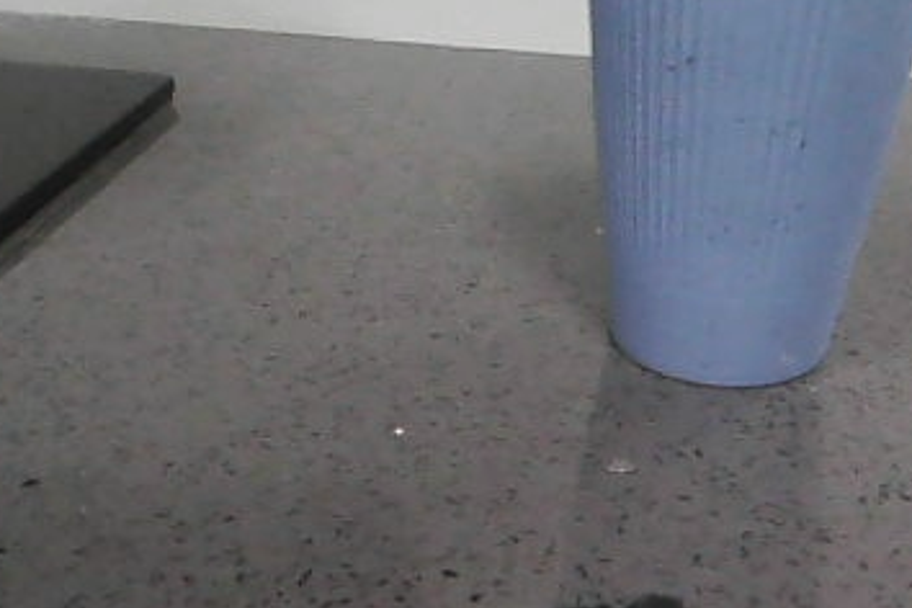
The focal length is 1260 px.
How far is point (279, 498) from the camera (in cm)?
25.2
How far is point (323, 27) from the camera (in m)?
0.57
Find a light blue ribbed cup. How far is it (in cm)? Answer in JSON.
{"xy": [761, 9], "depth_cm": 24.9}
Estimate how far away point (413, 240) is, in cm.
37.2
